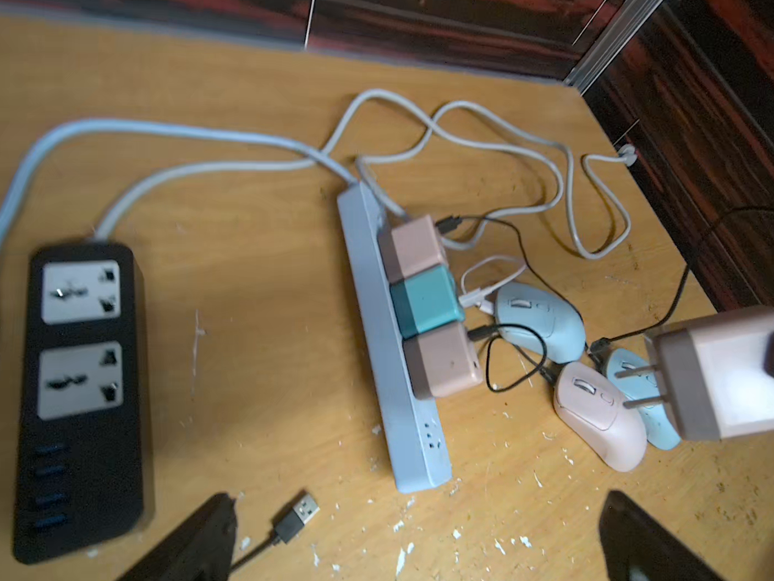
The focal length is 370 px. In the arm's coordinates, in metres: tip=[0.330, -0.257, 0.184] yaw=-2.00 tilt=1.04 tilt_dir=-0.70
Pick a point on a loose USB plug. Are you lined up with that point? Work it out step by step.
Loose USB plug: at (298, 513)
Spot straight below the gripper: (297, 515)
Error right in the image ≈ 0.001 m
Error up in the image ≈ 0.000 m
Image right, in the arm's axes = (cos(yaw), sin(yaw)) = (cos(-2.00), sin(-2.00)) = (-0.416, -0.909)
Image up, in the arm's axes = (-sin(yaw), cos(yaw)) = (0.909, -0.416)
Move = error right · image right + error up · image up = 0.001 · (-0.416, -0.909) + 0.000 · (0.909, -0.416) = (0.000, -0.001) m
Goal = tip + move = (0.330, -0.257) + (0.000, -0.001) = (0.330, -0.258) m
Distance to move = √(0.000² + (-0.001)²) = 0.001 m
Lined up (within 0.02 m)? 0.001 < 0.02, so yes
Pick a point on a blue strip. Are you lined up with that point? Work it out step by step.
Blue strip: at (416, 451)
Spot straight below the gripper: (297, 515)
Error right in the image ≈ 0.064 m
Error up in the image ≈ 0.034 m
Image right, in the arm's axes = (cos(yaw), sin(yaw)) = (cos(-2.00), sin(-2.00)) = (-0.416, -0.909)
Image up, in the arm's axes = (-sin(yaw), cos(yaw)) = (0.909, -0.416)
Move = error right · image right + error up · image up = 0.064 · (-0.416, -0.909) + 0.034 · (0.909, -0.416) = (0.004, -0.072) m
Goal = tip + move = (0.330, -0.257) + (0.004, -0.072) = (0.334, -0.329) m
Distance to move = √(0.004² + (-0.072)²) = 0.072 m
Lined up (within 0.02 m)? 0.072 ≥ 0.02, so no
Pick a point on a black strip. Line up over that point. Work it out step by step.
Black strip: at (82, 395)
Spot straight below the gripper: (297, 515)
Error right in the image ≈ -0.121 m
Error up in the image ≈ 0.050 m
Image right, in the arm's axes = (cos(yaw), sin(yaw)) = (cos(-2.00), sin(-2.00)) = (-0.416, -0.909)
Image up, in the arm's axes = (-sin(yaw), cos(yaw)) = (0.909, -0.416)
Move = error right · image right + error up · image up = -0.121 · (-0.416, -0.909) + 0.050 · (0.909, -0.416) = (0.096, 0.089) m
Goal = tip + move = (0.330, -0.257) + (0.096, 0.089) = (0.426, -0.168) m
Distance to move = √(0.096² + 0.089²) = 0.131 m
Lined up already (within 0.02 m)? 0.131 ≥ 0.02, so no
